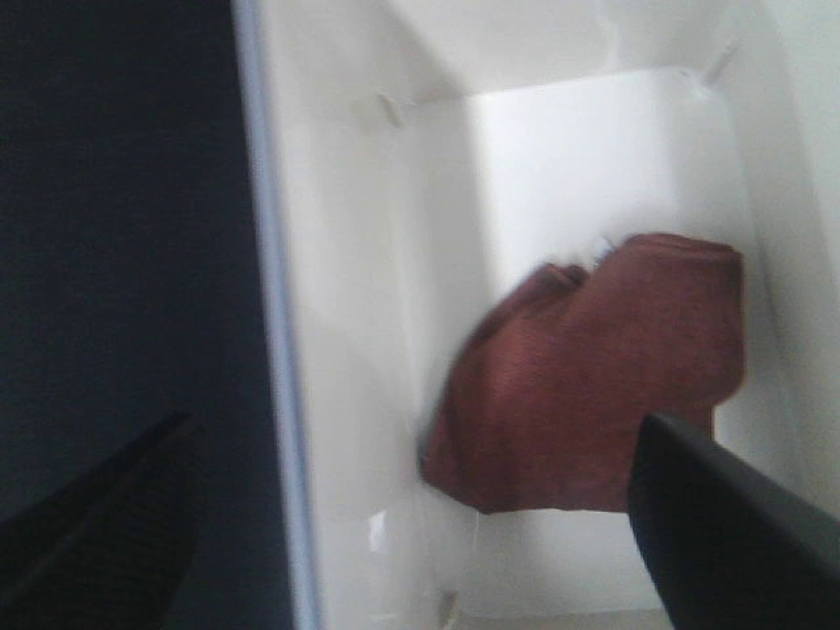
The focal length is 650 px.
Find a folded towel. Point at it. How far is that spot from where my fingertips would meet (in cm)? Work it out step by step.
Where the fingertips would meet: at (421, 463), depth ≈ 12.0 cm
Folded towel: at (599, 373), depth ≈ 37.9 cm
Forward = object depth - fingertip depth = 37.9 - 12.0 = 25.9 cm
Right of the fingertips ≈ 10.3 cm
Down from the fingertips ≈ 1.5 cm
Distance = √(forward² + right² + down²) = √(25.9² + 10.3² + 1.5²) = 27.9 cm
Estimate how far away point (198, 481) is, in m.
0.115
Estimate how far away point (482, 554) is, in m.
0.392
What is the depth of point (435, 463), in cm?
39.2
